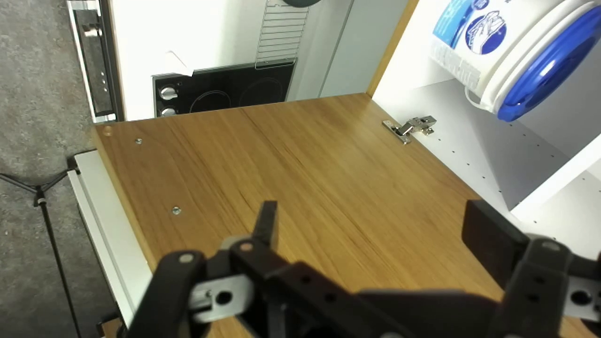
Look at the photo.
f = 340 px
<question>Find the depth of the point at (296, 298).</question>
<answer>approx. 8.6 cm</answer>
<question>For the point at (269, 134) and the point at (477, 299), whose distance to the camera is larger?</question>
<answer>the point at (269, 134)</answer>
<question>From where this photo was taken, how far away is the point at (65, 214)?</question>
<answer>approx. 234.6 cm</answer>
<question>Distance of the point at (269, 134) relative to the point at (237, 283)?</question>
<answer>approx. 36.4 cm</answer>
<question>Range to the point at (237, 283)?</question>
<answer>approx. 11.4 cm</answer>
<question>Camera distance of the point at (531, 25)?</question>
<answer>approx. 45.7 cm</answer>
